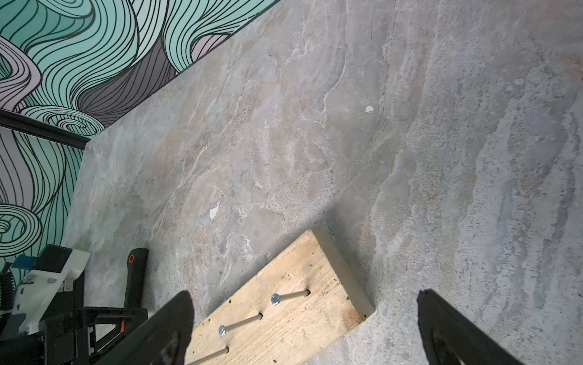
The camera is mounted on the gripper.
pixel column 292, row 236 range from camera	25.1 centimetres
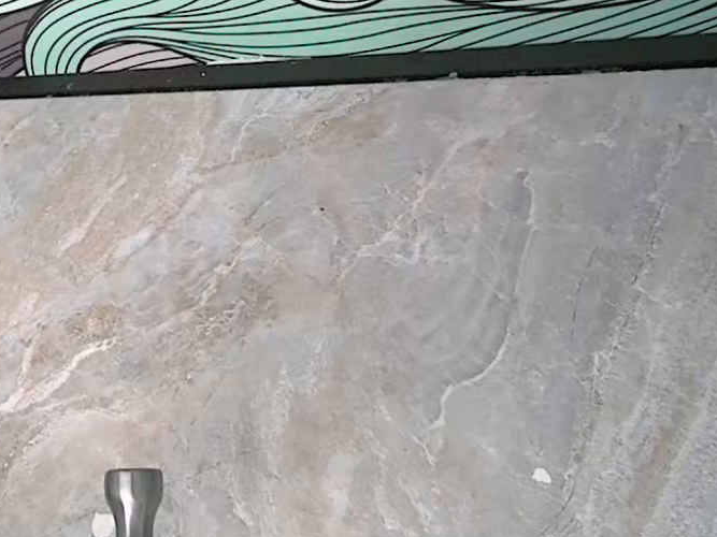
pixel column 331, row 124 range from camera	54.5 centimetres
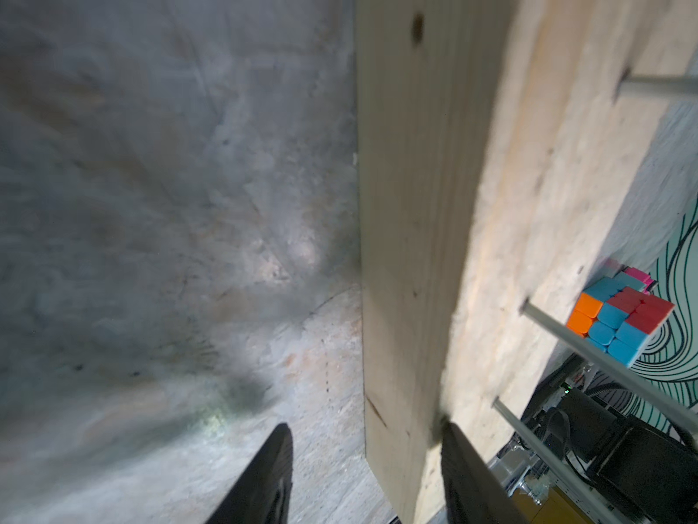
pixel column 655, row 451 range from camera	27.8 centimetres
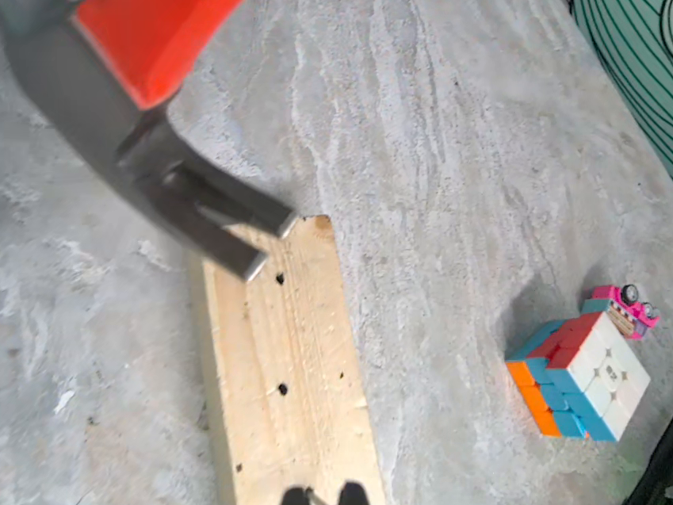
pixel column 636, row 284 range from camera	47.9 centimetres
